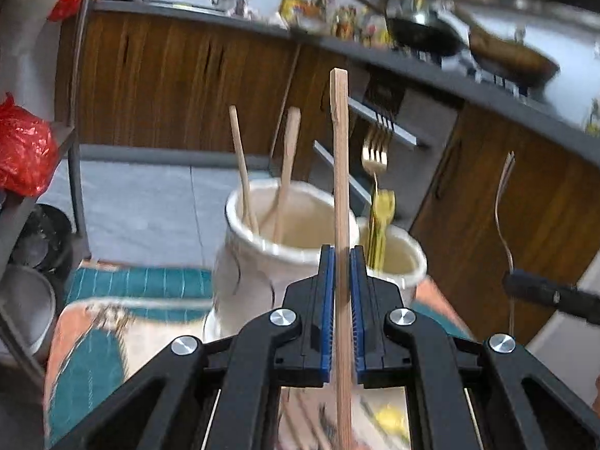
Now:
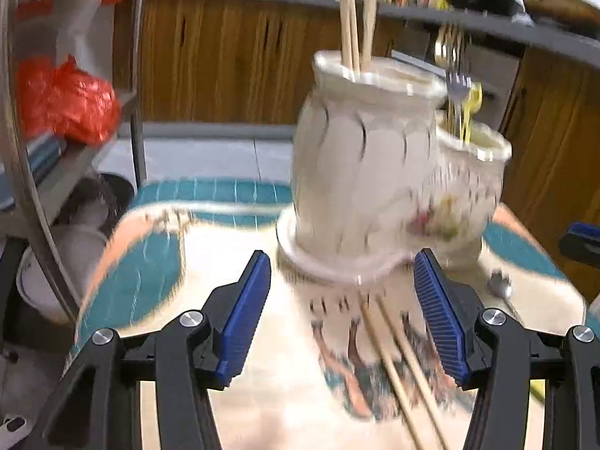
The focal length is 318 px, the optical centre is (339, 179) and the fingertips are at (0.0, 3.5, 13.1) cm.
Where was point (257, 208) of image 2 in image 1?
[186, 303]
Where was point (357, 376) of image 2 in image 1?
out of view
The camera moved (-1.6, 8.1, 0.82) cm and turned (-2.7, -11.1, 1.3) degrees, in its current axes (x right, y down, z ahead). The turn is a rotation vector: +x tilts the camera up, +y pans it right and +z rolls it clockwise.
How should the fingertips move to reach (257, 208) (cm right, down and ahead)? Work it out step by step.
Same point in image 1: (186, 303)
Lens distortion: too large to triangulate
Depth by eye ≈ 28.1 cm
Right of the camera ≈ -7.4 cm
Down from the camera ≈ 2.6 cm
From the fingertips = (right, down, depth) − fingertips = (-7.4, 2.6, 28.1) − (0.0, 3.5, 13.1) = (-7.4, -0.9, 15.0) cm
If I closed now, would that point be between the fingertips? no
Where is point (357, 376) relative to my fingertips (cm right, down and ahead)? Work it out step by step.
Same point in image 1: out of view, so can't triangulate
Depth by eye ≈ 16.4 cm
Right of the camera ≈ 1.1 cm
Down from the camera ≈ 11.8 cm
From the fingertips = (right, down, depth) − fingertips = (1.1, 11.8, 16.4) − (0.0, 3.5, 13.1) = (1.1, 8.3, 3.3) cm
If I closed now, would that point be between the fingertips? no
